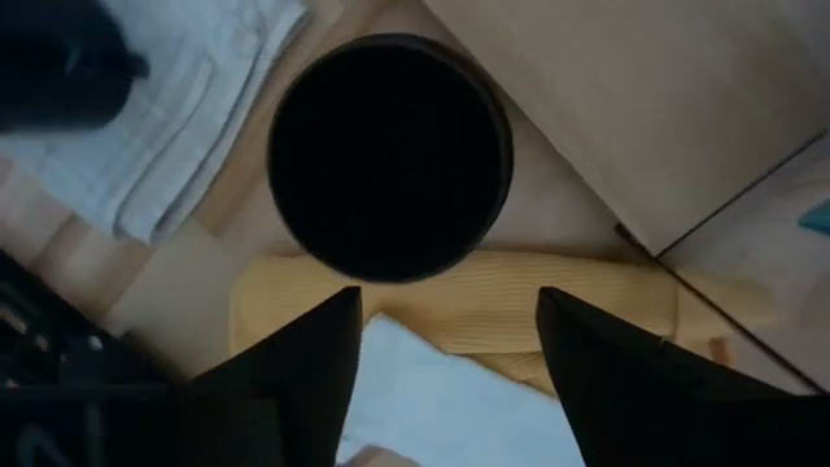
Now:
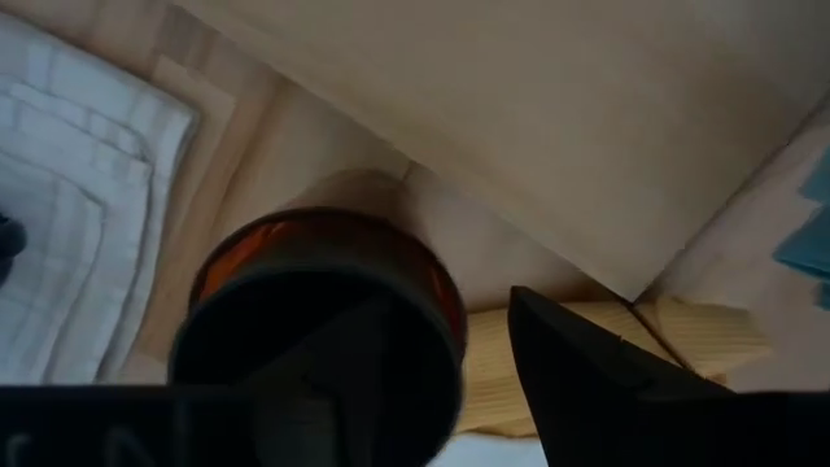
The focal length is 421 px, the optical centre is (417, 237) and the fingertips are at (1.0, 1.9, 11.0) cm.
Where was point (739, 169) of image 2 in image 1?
[777, 151]
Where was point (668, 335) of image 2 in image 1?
[680, 298]
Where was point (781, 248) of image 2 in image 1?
[809, 213]
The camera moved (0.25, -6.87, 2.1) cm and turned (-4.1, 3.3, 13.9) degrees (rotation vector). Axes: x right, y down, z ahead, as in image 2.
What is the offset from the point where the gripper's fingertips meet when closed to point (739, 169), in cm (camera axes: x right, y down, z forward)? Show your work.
In image 1: (777, 151)
Lens distortion: small
Without the rotation = (777, 151) rotated by (4.1, -3.3, -13.9) degrees = (712, 44)
Parallax in y = 44 - 169 = -125 px
Pixels from centre = 44 - 237 = -193 px
Depth = (focal length * move down - pixels from centre * move ahead) / parallax = (421 * (-6.87) - (-193) * 2.1) / (-125) = (-2892.27 - (-405.3)) / (-125) = -2486.97 / (-125) = 19.9 cm
Right of the camera ≈ 15.5 cm
Down from the camera ≈ -3.2 cm
Offset = (right, down, depth) - fingertips = (15.5, -3.2, 19.9) - (1.0, 1.9, 11.0) = (14.5, -5.1, 8.9) cm
Between the fingers? no
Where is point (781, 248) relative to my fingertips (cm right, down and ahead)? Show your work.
In image 1: (809, 213)
Lens distortion: small
Without the rotation = (809, 213) rotated by (4.1, -3.3, -13.9) degrees = (751, 97)
Parallax in y = 97 - 248 = -151 px
Pixels from centre = 97 - 237 = -140 px
Depth = (focal length * move down - pixels from centre * move ahead) / parallax = (421 * (-6.87) - (-140) * 2.1) / (-151) = (-2892.27 - (-294)) / (-151) = -2598.27 / (-151) = 17.2 cm
Right of the camera ≈ 15.1 cm
Down from the camera ≈ 0.5 cm
Offset = (right, down, depth) - fingertips = (15.1, 0.5, 17.2) - (1.0, 1.9, 11.0) = (14.1, -1.4, 6.2) cm
Between the fingers? no
